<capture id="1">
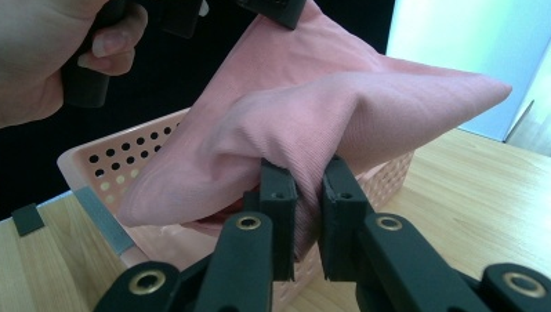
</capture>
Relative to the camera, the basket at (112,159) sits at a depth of 0.283 m.
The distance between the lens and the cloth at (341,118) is 0.094 m.
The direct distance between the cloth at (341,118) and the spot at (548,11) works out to 1.673 m.
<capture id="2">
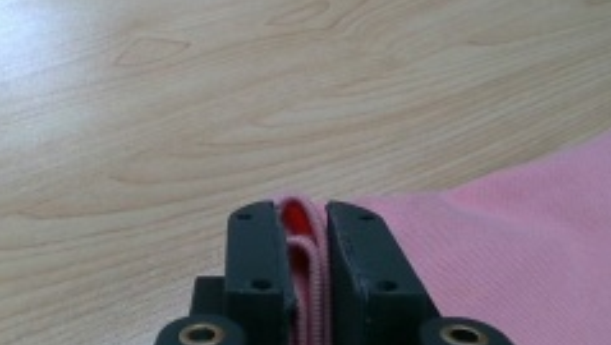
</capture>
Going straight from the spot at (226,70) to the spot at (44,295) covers 0.112 m.
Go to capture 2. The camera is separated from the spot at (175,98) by 0.199 m.
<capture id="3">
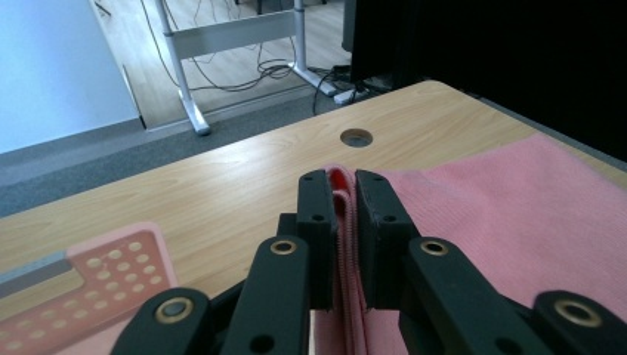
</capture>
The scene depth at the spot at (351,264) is 0.093 m.
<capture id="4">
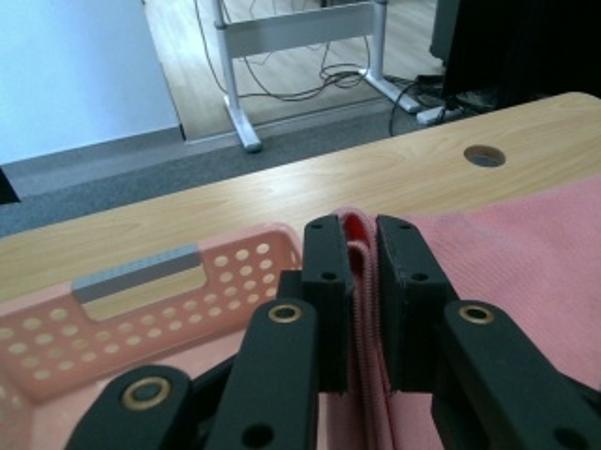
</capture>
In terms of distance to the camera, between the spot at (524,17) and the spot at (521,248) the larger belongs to the spot at (524,17).
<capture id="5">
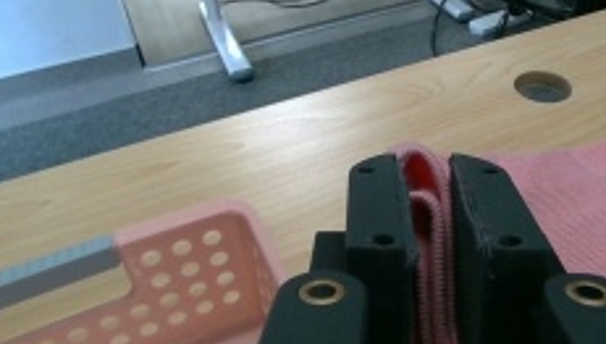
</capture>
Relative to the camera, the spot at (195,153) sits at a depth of 0.456 m.
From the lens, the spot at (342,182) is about 0.412 m away.
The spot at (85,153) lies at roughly 1.536 m from the camera.
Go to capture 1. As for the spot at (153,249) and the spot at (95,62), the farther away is the spot at (153,249).
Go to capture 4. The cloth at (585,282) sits 0.325 m from the camera.
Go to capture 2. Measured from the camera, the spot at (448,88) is 0.236 m away.
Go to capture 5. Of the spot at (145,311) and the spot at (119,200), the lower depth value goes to the spot at (145,311).
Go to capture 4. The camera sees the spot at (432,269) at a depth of 0.080 m.
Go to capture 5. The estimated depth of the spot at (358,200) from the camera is 0.091 m.
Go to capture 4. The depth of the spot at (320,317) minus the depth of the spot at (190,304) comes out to -0.219 m.
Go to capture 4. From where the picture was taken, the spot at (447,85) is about 1.559 m away.
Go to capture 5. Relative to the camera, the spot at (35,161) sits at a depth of 1.533 m.
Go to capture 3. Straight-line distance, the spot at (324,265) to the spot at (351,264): 0.016 m.
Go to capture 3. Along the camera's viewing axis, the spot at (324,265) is 0.079 m out.
